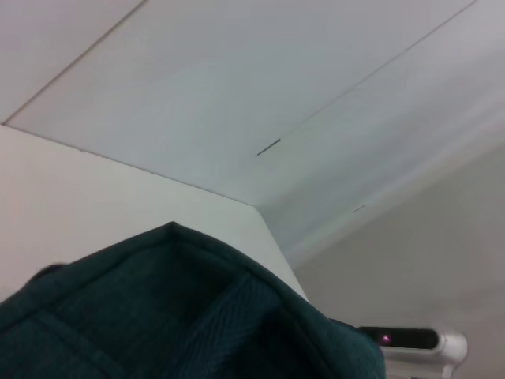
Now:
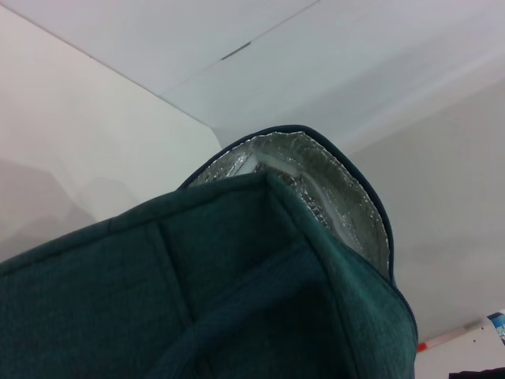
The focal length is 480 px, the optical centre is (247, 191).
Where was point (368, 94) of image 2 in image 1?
[397, 158]
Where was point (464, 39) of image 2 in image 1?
[479, 101]
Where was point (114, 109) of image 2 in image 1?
[173, 212]
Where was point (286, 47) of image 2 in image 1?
[312, 137]
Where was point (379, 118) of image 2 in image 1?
[413, 174]
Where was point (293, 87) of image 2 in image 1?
[324, 164]
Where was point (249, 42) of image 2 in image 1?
[279, 139]
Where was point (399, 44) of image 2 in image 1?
[416, 117]
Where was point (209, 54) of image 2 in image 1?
[246, 154]
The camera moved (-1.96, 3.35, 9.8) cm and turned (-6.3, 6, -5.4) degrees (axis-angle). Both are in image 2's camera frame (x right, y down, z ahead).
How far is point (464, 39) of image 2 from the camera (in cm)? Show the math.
In image 1: (479, 101)
Lens distortion: small
Without the rotation = (479, 101) rotated by (6.3, -6, 5.4) degrees = (434, 70)
Shift in y = 70 - 39 = 31 px
Pixels from centre = 70 - 191 = -121 px
Depth = (focal length * move down - pixels from centre * move ahead) / shift = (480 * 3.35 - (-121) * 9.8) / 31 = (1608 - (-1185.8)) / 31 = 2793.8 / 31 = 90.1 cm
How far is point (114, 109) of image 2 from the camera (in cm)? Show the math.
In image 1: (173, 212)
Lens distortion: small
Without the rotation = (173, 212) rotated by (6.3, -6, 5.4) degrees = (121, 149)
Shift in y = 149 - 109 = 40 px
Pixels from centre = 149 - 191 = -42 px
Depth = (focal length * move down - pixels from centre * move ahead) / shift = (480 * 3.35 - (-42) * 9.8) / 40 = (1608 - (-411.6)) / 40 = 2019.6 / 40 = 50.5 cm
